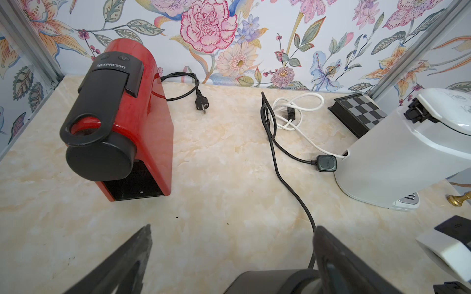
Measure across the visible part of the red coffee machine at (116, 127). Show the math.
Actual span ≈ 24.2 cm
Opposite edges: (107, 46), (124, 199)
Apparent span = √((124 − 107)² + (199 − 46)²) = 154 px
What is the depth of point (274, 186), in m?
0.38
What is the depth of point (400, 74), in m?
0.67
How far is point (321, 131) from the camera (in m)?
0.53
